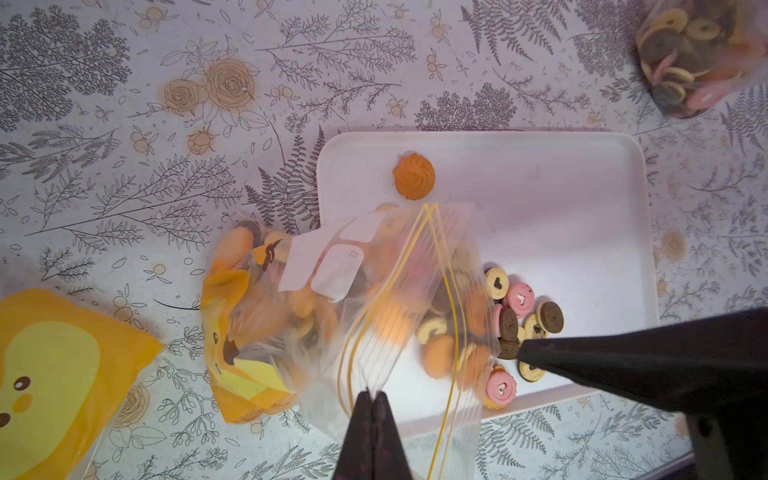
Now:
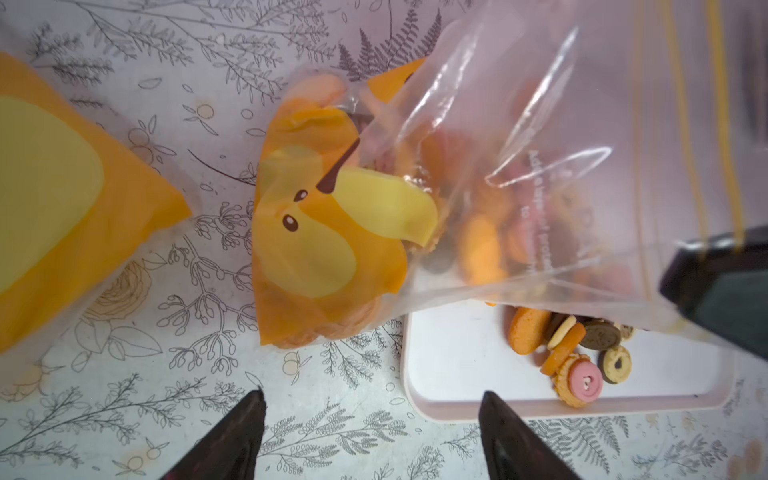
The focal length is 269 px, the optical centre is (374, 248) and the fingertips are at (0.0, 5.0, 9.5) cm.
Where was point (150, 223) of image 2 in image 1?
[134, 370]
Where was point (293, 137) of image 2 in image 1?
[218, 291]
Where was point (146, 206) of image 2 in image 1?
[129, 360]
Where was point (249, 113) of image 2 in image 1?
[189, 260]
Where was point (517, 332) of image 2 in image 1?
[429, 362]
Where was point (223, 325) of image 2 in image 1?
[202, 411]
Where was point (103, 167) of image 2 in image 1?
[98, 345]
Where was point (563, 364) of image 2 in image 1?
[479, 378]
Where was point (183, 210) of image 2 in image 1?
[157, 347]
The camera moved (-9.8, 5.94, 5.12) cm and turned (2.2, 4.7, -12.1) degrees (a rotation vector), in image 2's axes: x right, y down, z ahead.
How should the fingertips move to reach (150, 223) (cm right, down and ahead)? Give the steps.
Same point in image 1: (134, 370)
Lens distortion: small, but non-square pixels can throw off triangulation
Estimated depth ~ 12.3 cm
Right of the camera = (x - centre x) * depth / focal length = (150 - 374) * 12.3 / 269 = -10.2 cm
Down from the camera = (y - centre y) * depth / focal length = (223 - 248) * 12.3 / 269 = -1.1 cm
From the fingertips = (right, down, depth) - fingertips = (-10.2, -1.1, 12.3) - (0.0, 5.0, 9.5) = (-10.2, -6.1, 2.8) cm
Would closing now pinch that exact spot? no
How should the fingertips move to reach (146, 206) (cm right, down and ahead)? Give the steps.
Same point in image 1: (129, 360)
Lens distortion: small, but non-square pixels can throw off triangulation
Estimated depth ~ 12.4 cm
Right of the camera = (x - centre x) * depth / focal length = (146 - 374) * 12.4 / 269 = -10.5 cm
Down from the camera = (y - centre y) * depth / focal length = (206 - 248) * 12.4 / 269 = -1.9 cm
From the fingertips = (right, down, depth) - fingertips = (-10.5, -1.9, 12.4) - (0.0, 5.0, 9.5) = (-10.5, -6.9, 2.9) cm
Would closing now pinch that exact spot? no
